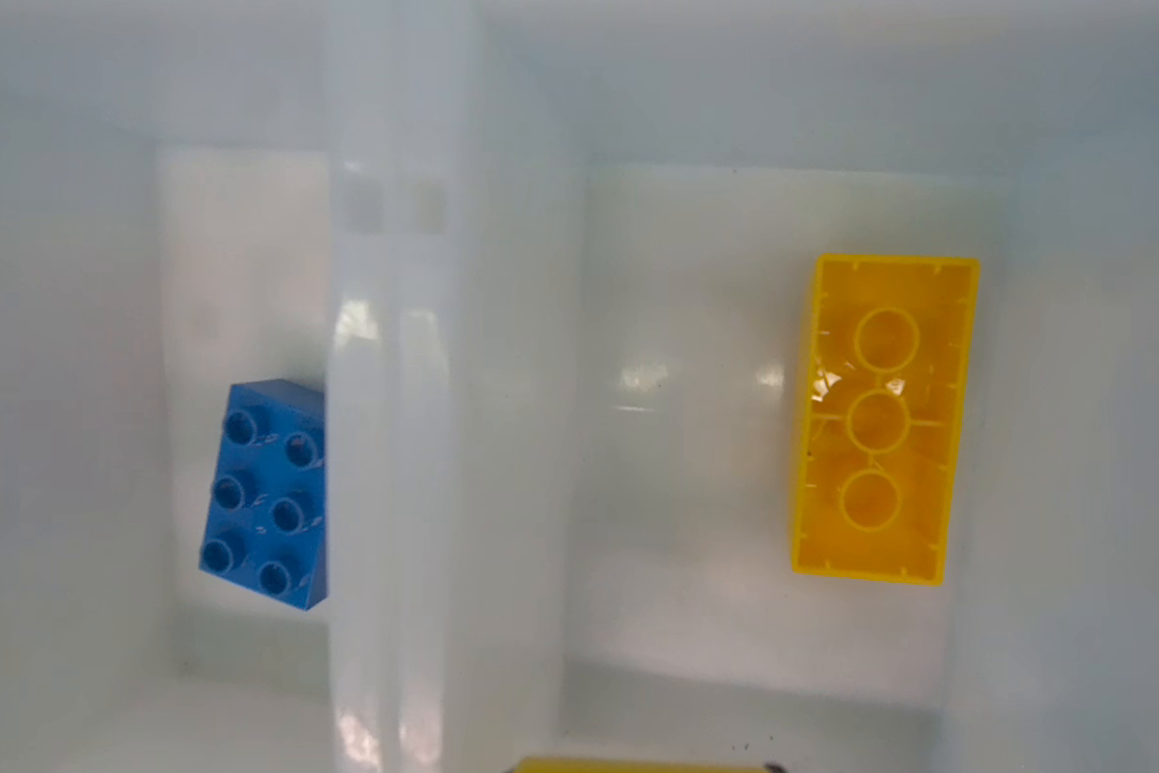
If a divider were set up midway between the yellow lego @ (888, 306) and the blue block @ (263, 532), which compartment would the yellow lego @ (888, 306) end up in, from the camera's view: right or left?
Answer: Right.
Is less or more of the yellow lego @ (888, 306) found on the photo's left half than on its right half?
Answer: Less.
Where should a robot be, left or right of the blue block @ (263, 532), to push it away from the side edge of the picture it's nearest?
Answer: Left.
